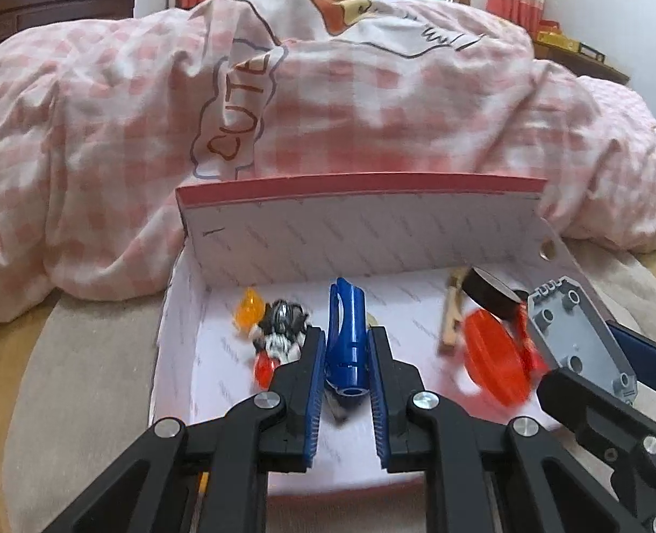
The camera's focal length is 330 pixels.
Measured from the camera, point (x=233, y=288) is 9.8 inches away.
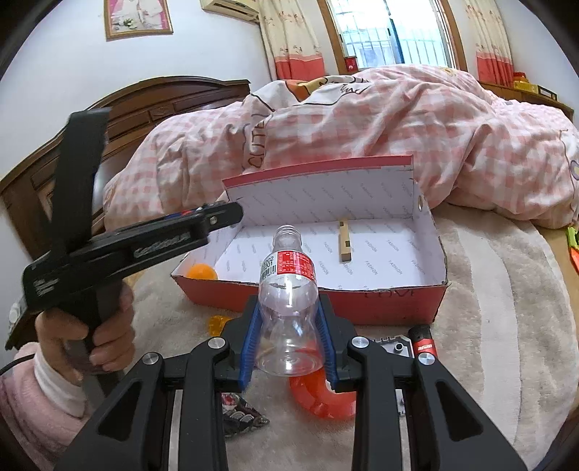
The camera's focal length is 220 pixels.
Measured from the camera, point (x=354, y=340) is 3.0 inches away.
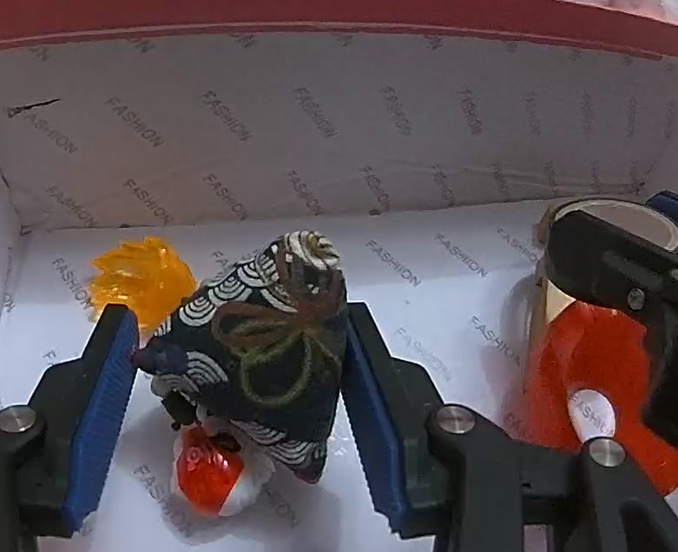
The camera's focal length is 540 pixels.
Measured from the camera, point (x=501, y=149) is 7.1 inches away.
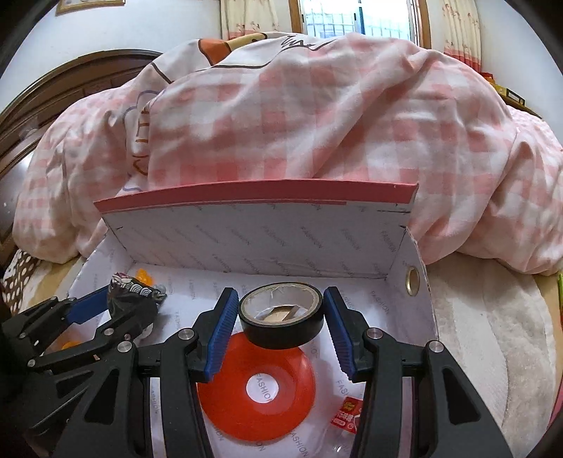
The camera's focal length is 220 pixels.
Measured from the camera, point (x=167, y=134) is 5.9 inches away.
